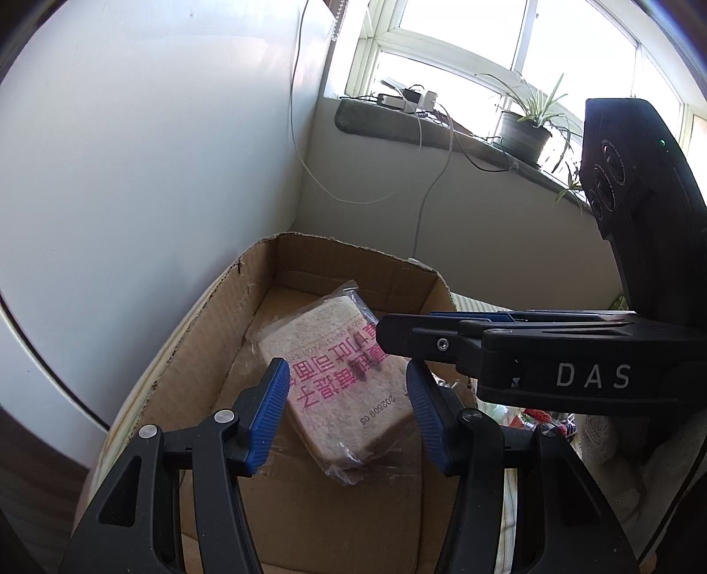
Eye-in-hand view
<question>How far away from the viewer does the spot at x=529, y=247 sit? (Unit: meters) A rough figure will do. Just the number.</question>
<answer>0.61</answer>
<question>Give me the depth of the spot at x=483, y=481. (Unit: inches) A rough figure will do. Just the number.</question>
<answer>2</answer>
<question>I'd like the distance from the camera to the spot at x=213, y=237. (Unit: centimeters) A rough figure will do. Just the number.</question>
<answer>28</answer>
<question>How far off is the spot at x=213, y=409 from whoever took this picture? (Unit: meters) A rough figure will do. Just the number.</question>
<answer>0.16</answer>
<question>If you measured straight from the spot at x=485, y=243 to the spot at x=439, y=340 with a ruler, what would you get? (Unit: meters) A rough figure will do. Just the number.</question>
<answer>0.63</answer>
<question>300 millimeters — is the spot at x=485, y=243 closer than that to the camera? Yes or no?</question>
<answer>No</answer>
